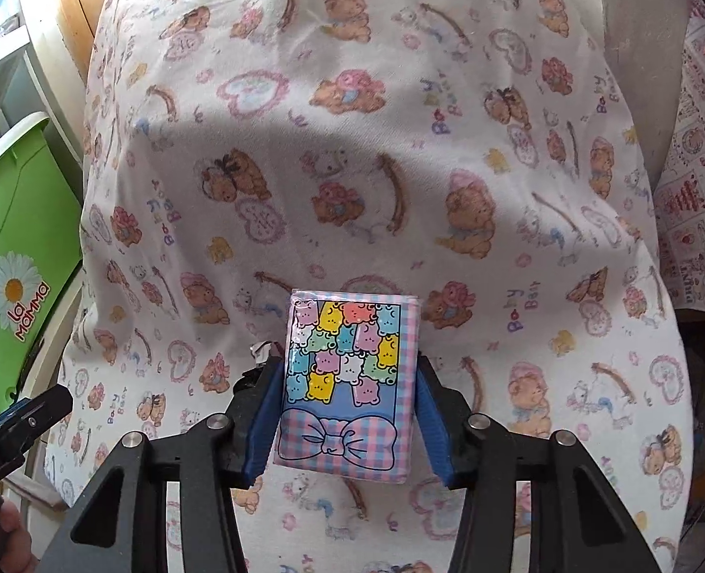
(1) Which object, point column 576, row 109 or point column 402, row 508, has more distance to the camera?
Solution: In this photo, of point column 576, row 109 and point column 402, row 508, the more distant one is point column 576, row 109.
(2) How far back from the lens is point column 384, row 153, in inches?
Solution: Point column 384, row 153 lies at roughly 4.4 in from the camera.
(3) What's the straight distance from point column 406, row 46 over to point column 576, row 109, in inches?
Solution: distance from point column 406, row 46 to point column 576, row 109 is roughly 5.6 in
